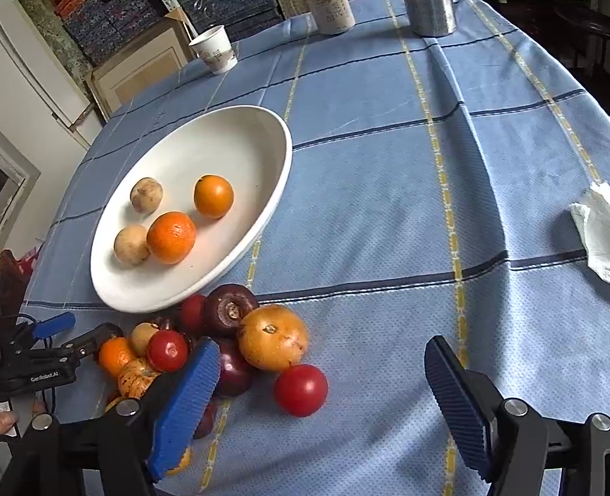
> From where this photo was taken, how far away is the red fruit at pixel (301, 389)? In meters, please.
0.174 m
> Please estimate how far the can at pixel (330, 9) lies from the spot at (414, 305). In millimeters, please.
483 mm
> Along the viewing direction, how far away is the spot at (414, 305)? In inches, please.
7.9 in
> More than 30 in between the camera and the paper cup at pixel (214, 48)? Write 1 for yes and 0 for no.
0
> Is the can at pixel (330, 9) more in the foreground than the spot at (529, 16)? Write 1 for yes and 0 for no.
1
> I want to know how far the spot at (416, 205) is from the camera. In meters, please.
0.241 m
